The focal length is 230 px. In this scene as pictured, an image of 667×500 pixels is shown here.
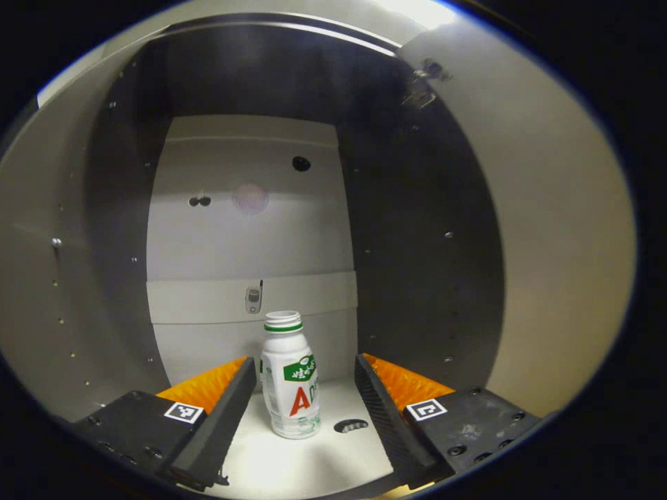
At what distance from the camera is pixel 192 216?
0.975 feet

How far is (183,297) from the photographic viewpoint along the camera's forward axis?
271 millimetres

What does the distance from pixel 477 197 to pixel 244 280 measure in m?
0.337

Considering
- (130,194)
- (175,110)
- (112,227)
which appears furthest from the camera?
(175,110)

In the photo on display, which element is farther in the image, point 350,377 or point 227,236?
point 350,377

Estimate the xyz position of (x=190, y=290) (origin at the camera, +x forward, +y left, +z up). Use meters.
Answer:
(0.279, 0.213, -0.071)

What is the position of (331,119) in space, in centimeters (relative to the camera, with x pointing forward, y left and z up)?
(41.2, -0.6, 32.4)

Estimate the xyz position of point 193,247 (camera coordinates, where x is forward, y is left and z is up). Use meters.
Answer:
(0.293, 0.214, 0.005)

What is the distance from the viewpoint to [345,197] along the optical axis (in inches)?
16.94

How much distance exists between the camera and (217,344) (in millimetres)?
285

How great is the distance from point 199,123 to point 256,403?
0.605 metres

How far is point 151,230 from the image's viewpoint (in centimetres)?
25.9

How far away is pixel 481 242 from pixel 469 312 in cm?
8.2

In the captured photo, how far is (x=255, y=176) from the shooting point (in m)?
0.355

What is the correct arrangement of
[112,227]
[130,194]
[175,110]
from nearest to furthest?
[112,227], [130,194], [175,110]

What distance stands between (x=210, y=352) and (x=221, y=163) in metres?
0.366

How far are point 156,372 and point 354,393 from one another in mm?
335

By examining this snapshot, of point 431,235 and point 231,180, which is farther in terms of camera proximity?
point 231,180

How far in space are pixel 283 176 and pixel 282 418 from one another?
0.431m

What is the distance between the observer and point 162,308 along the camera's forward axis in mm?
249

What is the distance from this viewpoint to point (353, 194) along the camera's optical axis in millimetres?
405

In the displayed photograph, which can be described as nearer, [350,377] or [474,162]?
[474,162]

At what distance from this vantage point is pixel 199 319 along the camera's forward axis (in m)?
0.279
